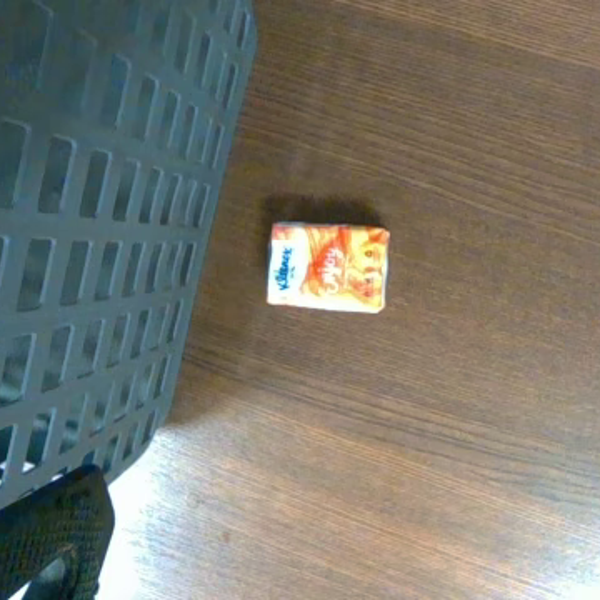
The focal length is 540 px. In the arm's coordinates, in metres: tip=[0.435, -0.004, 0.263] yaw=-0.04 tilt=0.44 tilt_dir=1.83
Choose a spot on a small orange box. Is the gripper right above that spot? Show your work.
Small orange box: at (329, 257)
Spot straight below the gripper: (433, 336)
Offset right in the picture ≈ -0.065 m
Offset up in the picture ≈ 0.050 m
Picture right, in the arm's axes = (cos(yaw), sin(yaw)) = (cos(-0.04), sin(-0.04)) = (0.999, -0.040)
Picture up, in the arm's axes = (-sin(yaw), cos(yaw)) = (0.040, 0.999)
Move = offset right · picture right + offset up · picture up = -0.065 · (0.999, -0.040) + 0.050 · (0.040, 0.999) = (-0.063, 0.053) m
Target = tip + move = (0.435, -0.004) + (-0.063, 0.053) = (0.372, 0.049) m
Distance to move = √((-0.063)² + 0.053²) = 0.082 m
Lined up (within 0.02 m)? 0.082 ≥ 0.02, so no
